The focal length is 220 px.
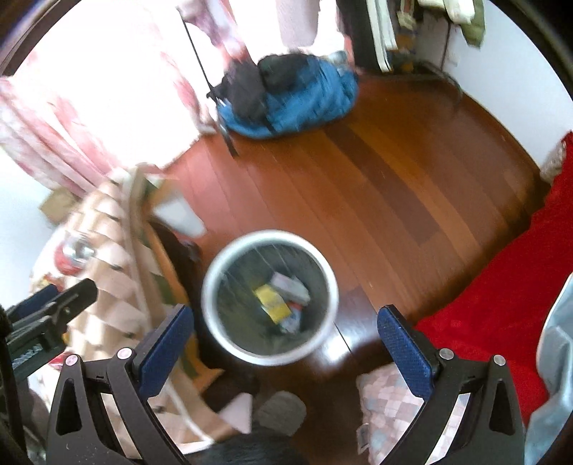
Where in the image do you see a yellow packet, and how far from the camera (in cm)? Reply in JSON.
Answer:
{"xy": [272, 302], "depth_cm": 55.7}

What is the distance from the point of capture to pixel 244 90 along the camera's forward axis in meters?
0.676

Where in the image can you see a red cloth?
[502, 304]

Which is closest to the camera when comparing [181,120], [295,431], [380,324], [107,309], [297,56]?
[380,324]

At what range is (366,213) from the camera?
702mm

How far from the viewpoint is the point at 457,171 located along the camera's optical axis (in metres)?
0.695

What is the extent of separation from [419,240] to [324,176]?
0.408 m

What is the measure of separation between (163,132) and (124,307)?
35.93 inches

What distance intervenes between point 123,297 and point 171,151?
0.933 m

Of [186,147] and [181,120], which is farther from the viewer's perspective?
[186,147]

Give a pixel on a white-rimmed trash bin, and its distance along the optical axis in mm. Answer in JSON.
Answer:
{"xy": [215, 271], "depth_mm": 417}

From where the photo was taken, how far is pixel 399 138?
797mm

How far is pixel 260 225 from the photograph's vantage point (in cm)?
75.5

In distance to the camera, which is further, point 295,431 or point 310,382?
point 310,382

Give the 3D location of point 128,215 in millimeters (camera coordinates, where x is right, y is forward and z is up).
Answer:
(-347, 394, 61)

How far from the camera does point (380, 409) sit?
0.780ft

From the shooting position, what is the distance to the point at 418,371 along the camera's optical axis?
63 millimetres

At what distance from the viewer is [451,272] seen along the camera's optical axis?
57.5 centimetres

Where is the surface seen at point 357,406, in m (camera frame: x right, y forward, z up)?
(0.210, 0.490, -0.481)

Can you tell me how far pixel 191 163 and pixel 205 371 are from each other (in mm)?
914

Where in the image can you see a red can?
(74, 254)
